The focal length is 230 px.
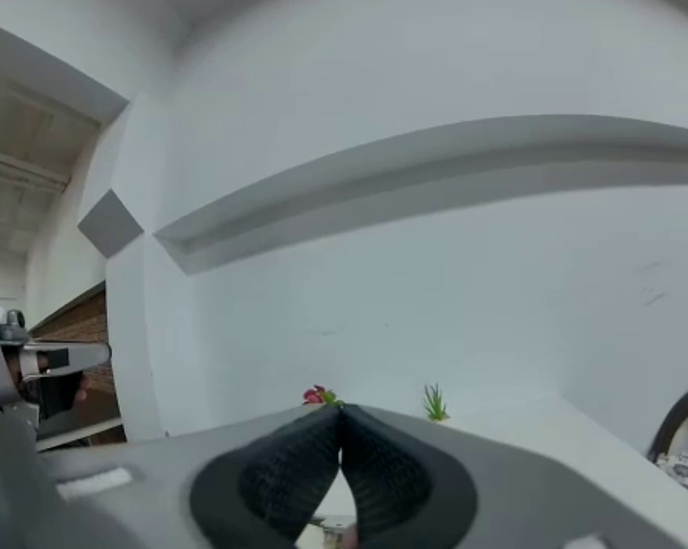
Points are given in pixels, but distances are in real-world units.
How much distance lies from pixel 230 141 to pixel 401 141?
1.762ft

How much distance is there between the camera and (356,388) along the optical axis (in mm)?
632

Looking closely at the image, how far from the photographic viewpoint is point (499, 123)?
47.0cm

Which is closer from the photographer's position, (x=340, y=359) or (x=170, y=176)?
(x=340, y=359)

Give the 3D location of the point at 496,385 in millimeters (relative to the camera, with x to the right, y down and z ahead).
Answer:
(411, 294, 527)

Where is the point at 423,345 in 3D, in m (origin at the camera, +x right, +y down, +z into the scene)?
(0.214, 0.189, 0.596)

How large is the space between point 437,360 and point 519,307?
0.264 metres

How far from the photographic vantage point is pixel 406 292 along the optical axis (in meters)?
0.625

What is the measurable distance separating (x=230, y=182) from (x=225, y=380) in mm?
688

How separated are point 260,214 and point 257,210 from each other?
0.069 feet

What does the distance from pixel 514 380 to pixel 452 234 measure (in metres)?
0.435

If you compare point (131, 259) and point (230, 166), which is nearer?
point (230, 166)

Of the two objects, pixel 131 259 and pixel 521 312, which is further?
pixel 131 259

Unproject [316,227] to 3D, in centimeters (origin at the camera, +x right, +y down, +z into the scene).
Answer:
(-8.7, -14.8, 72.1)

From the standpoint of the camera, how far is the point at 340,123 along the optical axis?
0.560 metres

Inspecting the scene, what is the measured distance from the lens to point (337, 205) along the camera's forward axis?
0.708m

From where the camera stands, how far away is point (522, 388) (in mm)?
504

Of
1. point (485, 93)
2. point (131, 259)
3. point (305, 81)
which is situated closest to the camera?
point (485, 93)

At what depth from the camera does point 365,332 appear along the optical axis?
64.3 cm

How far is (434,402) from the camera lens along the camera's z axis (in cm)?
51.5

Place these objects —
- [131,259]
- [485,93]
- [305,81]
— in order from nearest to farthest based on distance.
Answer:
[485,93] < [305,81] < [131,259]

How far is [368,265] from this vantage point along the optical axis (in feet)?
2.171

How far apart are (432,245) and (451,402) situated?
0.435 m
